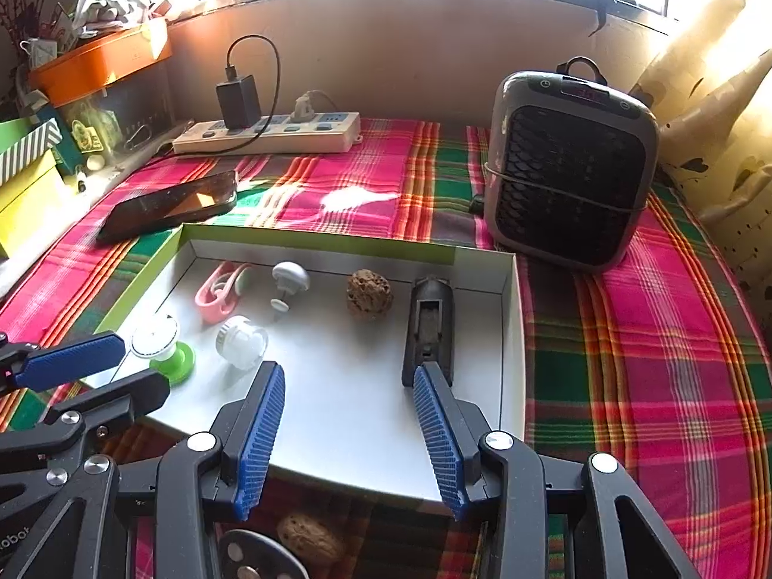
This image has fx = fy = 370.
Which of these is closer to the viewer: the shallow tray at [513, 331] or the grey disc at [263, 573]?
Pretty sure it's the grey disc.
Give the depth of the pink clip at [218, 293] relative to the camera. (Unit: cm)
Estimated at 23.1 centimetres.
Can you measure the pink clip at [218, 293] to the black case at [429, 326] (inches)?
My estimate is 5.3 inches.
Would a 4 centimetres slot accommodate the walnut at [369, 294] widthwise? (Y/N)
Y
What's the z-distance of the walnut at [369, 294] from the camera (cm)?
Maybe 20.7 centimetres.
